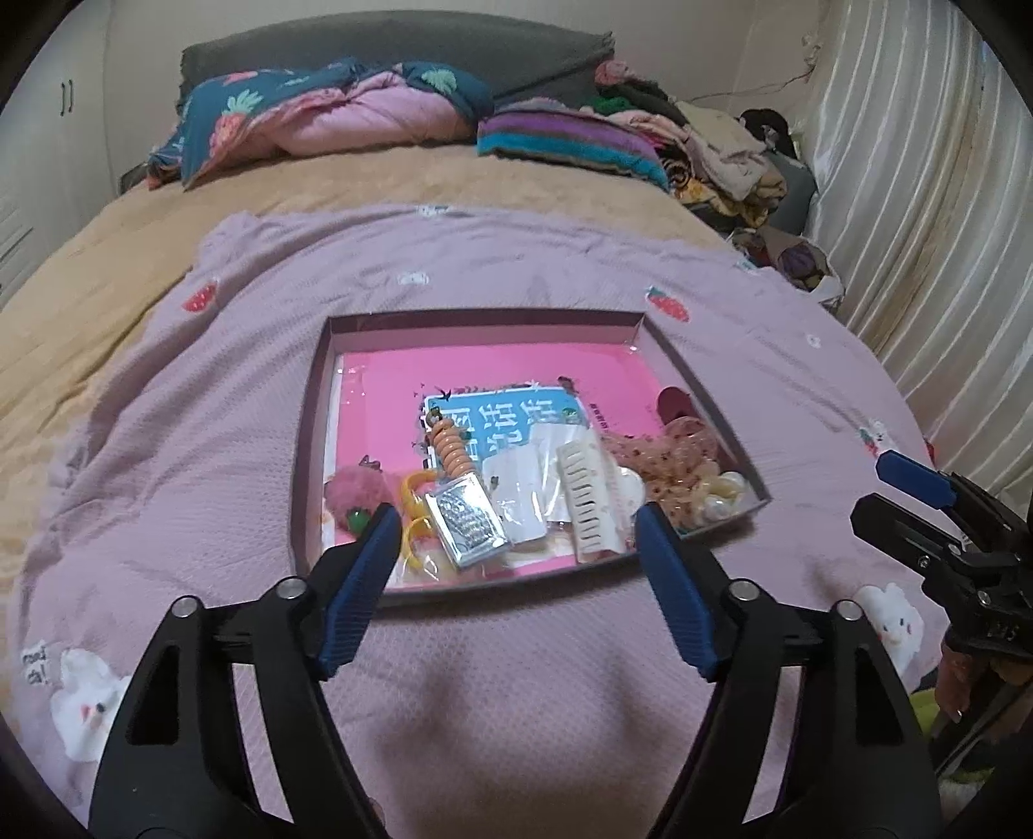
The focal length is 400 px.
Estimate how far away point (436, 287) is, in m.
0.40
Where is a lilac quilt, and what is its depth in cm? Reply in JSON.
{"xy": [547, 717], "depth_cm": 16.0}
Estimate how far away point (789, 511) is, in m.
0.27
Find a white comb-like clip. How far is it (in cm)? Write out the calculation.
Pixel: (589, 476)
Edge pixels: (566, 500), (618, 489)
Size in pixels = √((618 - 566)² + (500 - 489)²) = 53 px
Real size ≈ 3.1 cm
Distance from the camera = focal length · real size / size in pixels = 400 · 3.1 / 53 = 23.4 cm
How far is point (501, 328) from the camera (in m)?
0.35
